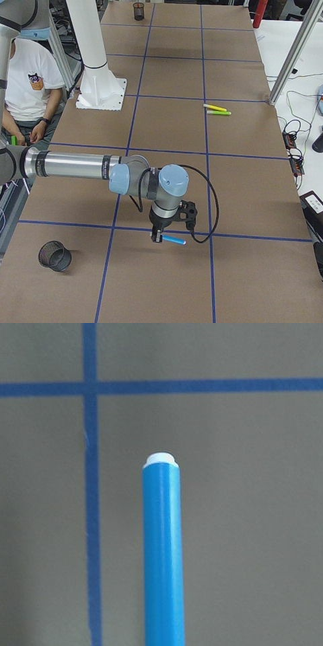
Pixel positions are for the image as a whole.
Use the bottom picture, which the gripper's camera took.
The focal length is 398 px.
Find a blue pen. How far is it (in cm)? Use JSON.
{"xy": [164, 582], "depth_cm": 13.9}
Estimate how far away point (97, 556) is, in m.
0.299
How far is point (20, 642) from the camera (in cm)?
29.8
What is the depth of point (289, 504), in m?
0.312
